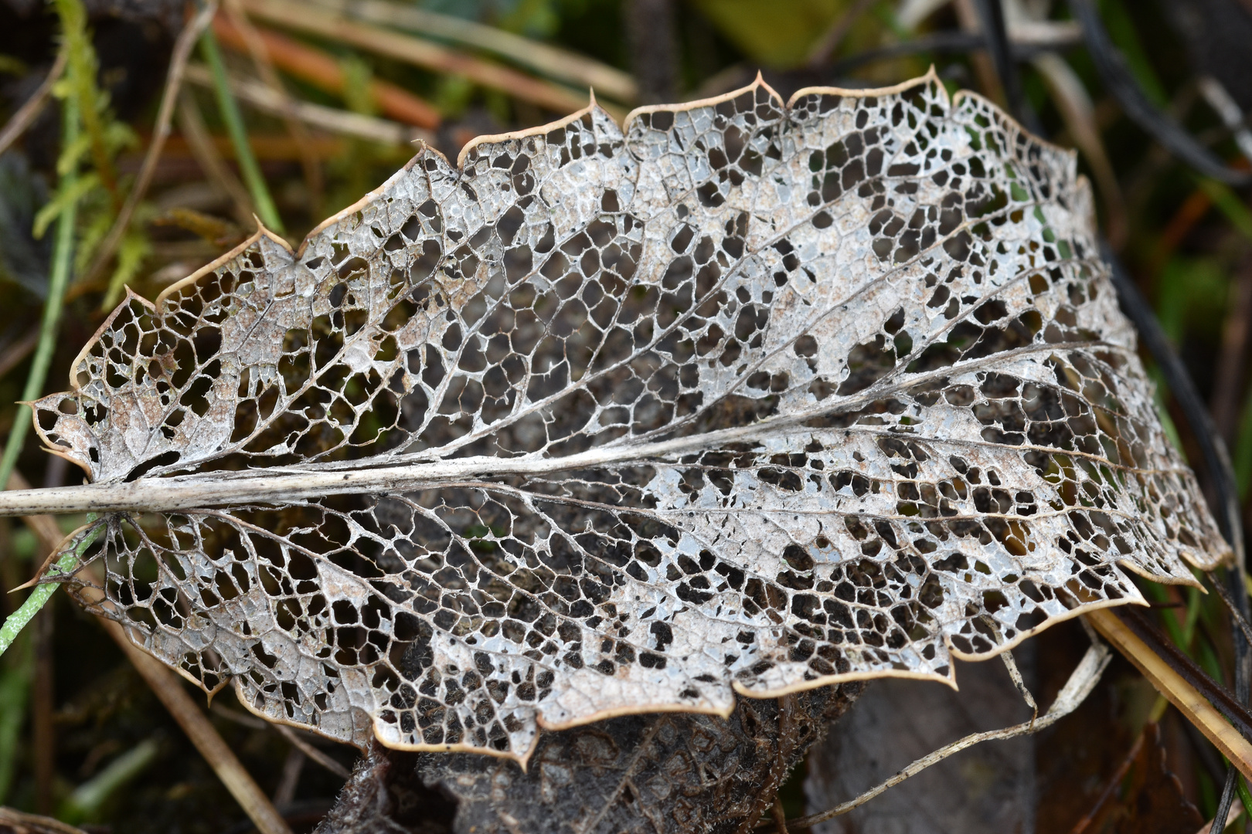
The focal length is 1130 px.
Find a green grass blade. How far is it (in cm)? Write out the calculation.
Pixel: (238, 133)
Edge pixels: (205, 30), (278, 232)
Span in the image = √((278 - 205)² + (232 - 30)²) = 215 px
Real span ≈ 1.6 cm
Depth = focal length · real span / span in the image = 1130 · 1.6 / 215 = 8.4 cm
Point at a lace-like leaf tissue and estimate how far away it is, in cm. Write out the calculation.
Pixel: (632, 425)
Edge pixels: (72, 539), (1132, 355)
Span in the image = √((1132 - 72)² + (539 - 355)²) = 1076 px
Real span ≈ 5.9 cm
Depth = focal length · real span / span in the image = 1130 · 5.9 / 1076 = 6.2 cm
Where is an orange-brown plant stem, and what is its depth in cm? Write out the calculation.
Pixel: (328, 74)
Edge pixels: (213, 22), (438, 121)
Span in the image = √((438 - 213)² + (121 - 22)²) = 246 px
Real span ≈ 2.0 cm
Depth = focal length · real span / span in the image = 1130 · 2.0 / 246 = 9.2 cm
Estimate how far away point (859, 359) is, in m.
0.064
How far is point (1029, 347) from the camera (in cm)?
6.2
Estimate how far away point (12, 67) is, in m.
0.081
